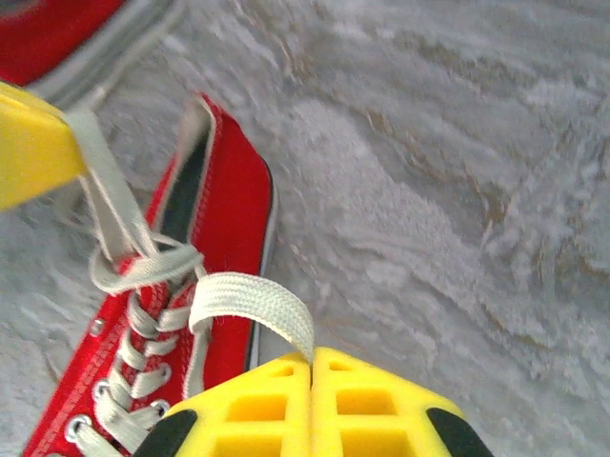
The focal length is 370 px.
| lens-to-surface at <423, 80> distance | 29.5 centimeters |
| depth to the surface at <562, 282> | 21.2 centimeters |
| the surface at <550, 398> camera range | 18.3 centimeters |
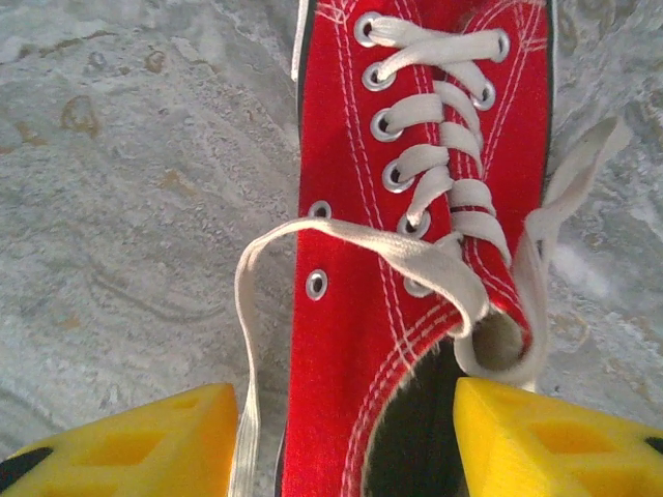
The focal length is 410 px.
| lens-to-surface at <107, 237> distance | 14.7 centimeters |
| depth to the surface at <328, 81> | 12.2 centimeters |
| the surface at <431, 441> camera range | 9.4 centimeters |
